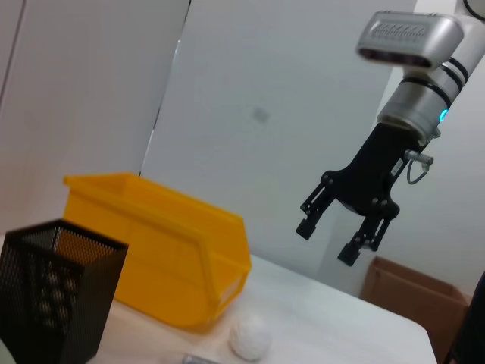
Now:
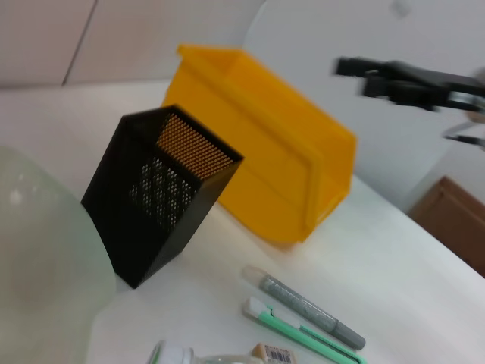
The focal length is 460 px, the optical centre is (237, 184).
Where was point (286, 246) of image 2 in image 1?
[205, 329]
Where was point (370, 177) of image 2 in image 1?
[284, 259]
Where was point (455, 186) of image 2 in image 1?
[387, 262]
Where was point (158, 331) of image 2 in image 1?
out of view
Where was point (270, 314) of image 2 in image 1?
out of view
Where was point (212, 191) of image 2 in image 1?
[105, 279]
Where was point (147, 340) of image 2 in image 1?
out of view
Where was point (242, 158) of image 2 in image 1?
[126, 246]
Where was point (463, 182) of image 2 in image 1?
[393, 256]
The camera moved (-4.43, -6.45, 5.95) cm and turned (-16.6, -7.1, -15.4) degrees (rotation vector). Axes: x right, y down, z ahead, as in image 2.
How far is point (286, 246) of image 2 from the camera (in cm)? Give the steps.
Match in image 1: (205, 329)
Lens distortion: small
Without the rotation = (205, 329) rotated by (16.6, 7.1, 15.4) degrees = (244, 187)
Disparity in y = 187 - 246 = -59 px
Pixels from centre = 187 - 184 = 3 px
Depth = (focal length * move down - pixels from centre * move ahead) / disparity = (460 * (-6.45) - 3 * 5.95) / (-59) = (-2967 - 17.85) / (-59) = -2984.85 / (-59) = 50.6 cm
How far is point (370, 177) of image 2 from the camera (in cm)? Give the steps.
Match in image 1: (284, 259)
Lens distortion: small
Without the rotation = (284, 259) rotated by (16.6, 7.1, 15.4) degrees = (338, 144)
Disparity in y = 144 - 177 = -33 px
Pixels from centre = 144 - 184 = -40 px
Depth = (focal length * move down - pixels from centre * move ahead) / disparity = (460 * (-6.45) - (-40) * 5.95) / (-33) = (-2967 - (-238)) / (-33) = -2729 / (-33) = 82.7 cm
